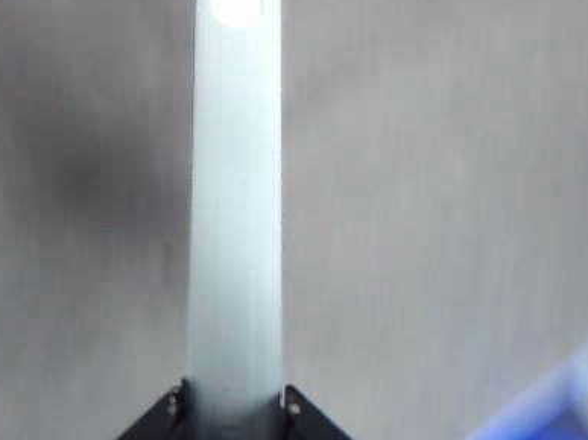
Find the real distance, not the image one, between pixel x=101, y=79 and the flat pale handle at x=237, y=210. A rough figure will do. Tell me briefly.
Measured in 3D, the distance from pixel x=101, y=79 to the flat pale handle at x=237, y=210 is 27 cm.
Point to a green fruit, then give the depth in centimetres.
I can't answer that: there isn't a green fruit in the photo.
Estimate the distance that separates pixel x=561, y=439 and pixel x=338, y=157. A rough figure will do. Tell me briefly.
Pixel x=561, y=439 and pixel x=338, y=157 sit about 17 cm from each other.
